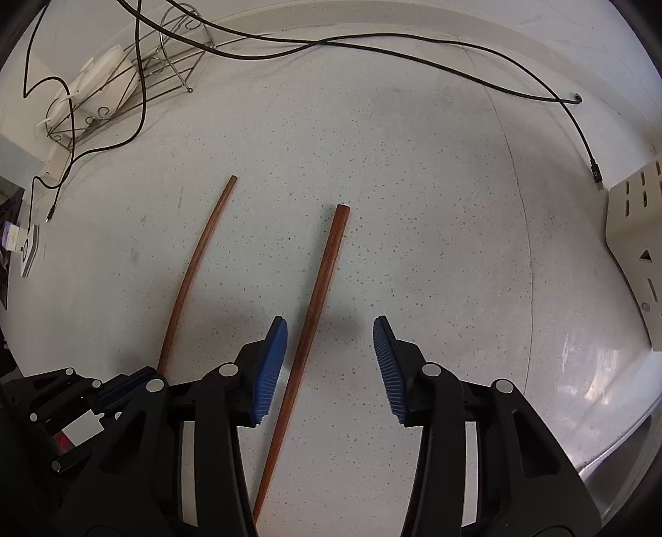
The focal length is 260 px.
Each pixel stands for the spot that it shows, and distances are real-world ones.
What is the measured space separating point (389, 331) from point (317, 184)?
10.1cm

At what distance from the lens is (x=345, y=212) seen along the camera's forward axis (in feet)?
0.48

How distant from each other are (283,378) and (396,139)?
0.17 meters

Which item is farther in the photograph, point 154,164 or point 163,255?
point 154,164

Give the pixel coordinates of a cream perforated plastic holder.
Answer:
(637, 231)

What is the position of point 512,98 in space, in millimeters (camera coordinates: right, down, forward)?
(175, -155, 156)

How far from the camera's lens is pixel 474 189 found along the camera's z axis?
0.14m

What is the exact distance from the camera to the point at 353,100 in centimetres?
16.8

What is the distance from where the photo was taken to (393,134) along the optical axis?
158mm

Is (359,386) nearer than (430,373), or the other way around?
(430,373)

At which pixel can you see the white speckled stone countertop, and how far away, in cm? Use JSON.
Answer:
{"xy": [413, 186], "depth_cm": 14.9}

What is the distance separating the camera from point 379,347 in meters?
0.11

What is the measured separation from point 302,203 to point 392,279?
0.233 feet

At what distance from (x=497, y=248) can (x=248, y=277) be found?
0.16m

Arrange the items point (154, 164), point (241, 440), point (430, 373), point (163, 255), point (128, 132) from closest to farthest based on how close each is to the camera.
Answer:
point (430, 373)
point (241, 440)
point (163, 255)
point (154, 164)
point (128, 132)

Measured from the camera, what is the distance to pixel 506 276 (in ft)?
0.43

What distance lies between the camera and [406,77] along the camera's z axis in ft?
0.55

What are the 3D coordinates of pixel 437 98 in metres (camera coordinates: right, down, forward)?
(0.087, -0.131, 0.161)

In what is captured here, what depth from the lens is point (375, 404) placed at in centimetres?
12.7
